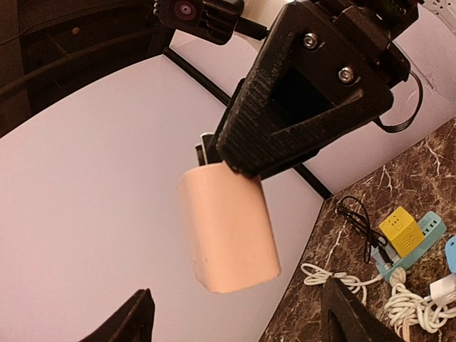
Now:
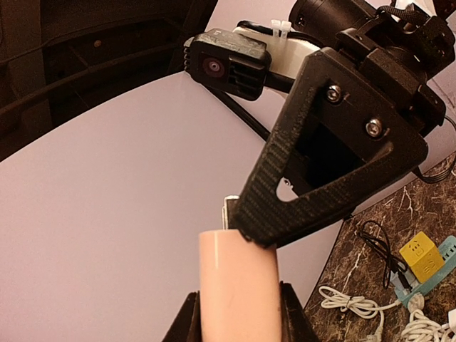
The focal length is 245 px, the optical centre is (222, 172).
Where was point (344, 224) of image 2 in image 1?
[325, 203]
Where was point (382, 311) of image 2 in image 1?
[365, 286]
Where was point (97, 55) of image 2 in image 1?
[75, 42]
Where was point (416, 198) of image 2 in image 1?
[395, 176]
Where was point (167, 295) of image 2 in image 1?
[150, 277]
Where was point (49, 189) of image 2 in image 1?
[30, 177]
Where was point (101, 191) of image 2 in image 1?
[81, 175]
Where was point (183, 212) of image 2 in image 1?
[163, 194]
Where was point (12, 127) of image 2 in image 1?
out of view
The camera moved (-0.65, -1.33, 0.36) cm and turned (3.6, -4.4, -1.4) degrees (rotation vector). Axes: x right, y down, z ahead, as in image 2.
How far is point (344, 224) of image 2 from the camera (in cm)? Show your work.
In image 1: (325, 203)
Lens distortion: too large to triangulate
Estimated depth ~ 85.8 cm
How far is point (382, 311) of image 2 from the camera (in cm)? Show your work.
In image 1: (365, 286)
Lens distortion: too large to triangulate
Estimated depth ~ 36.9 cm
